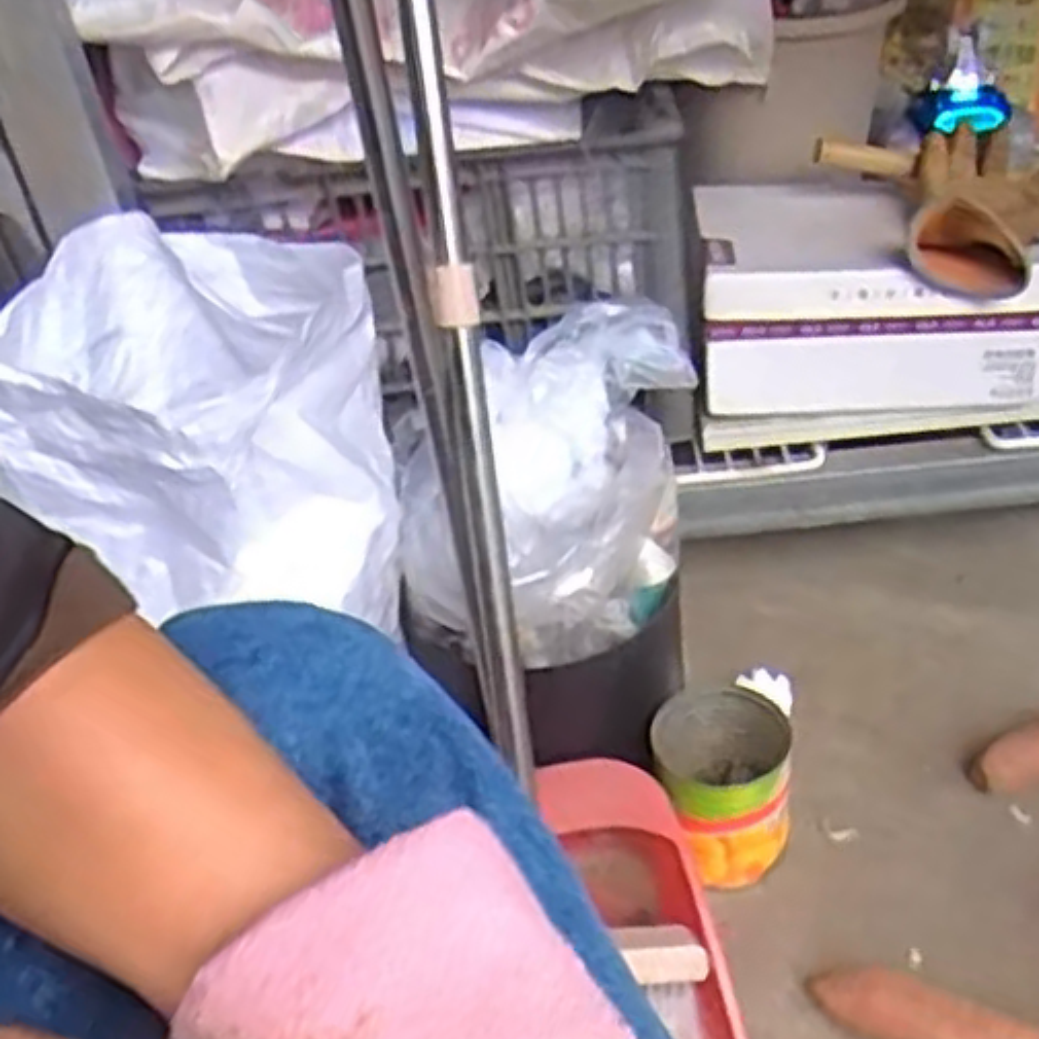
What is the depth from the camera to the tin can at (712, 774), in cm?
93.8
